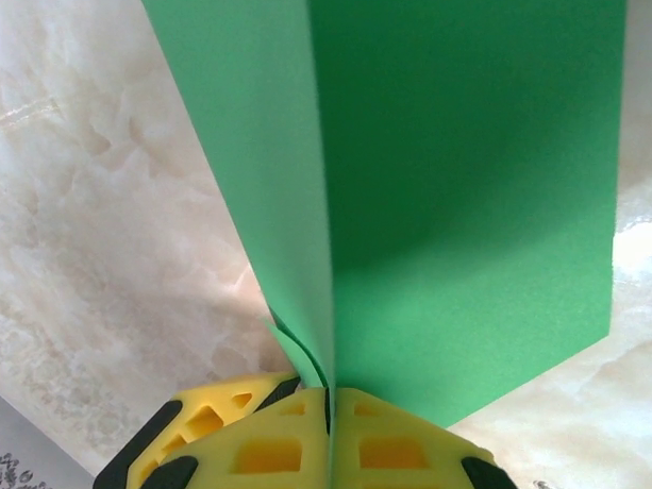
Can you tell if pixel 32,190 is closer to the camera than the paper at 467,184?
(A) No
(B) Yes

A

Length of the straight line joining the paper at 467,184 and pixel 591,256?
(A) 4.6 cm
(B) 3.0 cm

B

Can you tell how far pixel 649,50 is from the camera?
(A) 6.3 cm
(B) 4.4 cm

A

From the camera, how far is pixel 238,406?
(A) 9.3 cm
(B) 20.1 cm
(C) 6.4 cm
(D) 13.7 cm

D

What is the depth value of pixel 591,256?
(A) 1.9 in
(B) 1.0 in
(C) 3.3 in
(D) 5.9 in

C

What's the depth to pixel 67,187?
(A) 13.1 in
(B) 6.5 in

B

